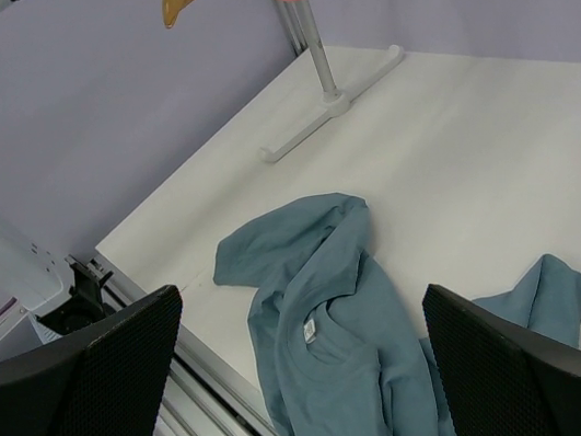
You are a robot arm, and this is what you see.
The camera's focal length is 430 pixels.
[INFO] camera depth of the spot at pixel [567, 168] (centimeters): 55.6
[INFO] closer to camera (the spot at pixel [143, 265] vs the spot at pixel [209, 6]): spot at pixel [143, 265]
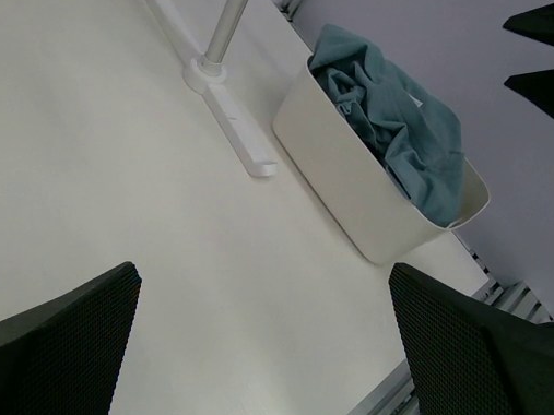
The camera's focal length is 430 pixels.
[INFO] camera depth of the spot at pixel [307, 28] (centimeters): 93.8
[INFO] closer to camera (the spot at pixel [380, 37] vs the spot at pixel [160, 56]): spot at pixel [160, 56]
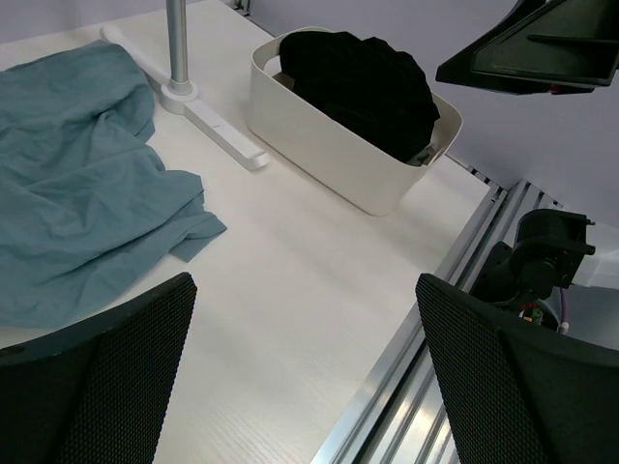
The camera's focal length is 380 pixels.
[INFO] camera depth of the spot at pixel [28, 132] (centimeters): 45.1
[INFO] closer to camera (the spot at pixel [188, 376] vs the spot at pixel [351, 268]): spot at pixel [188, 376]
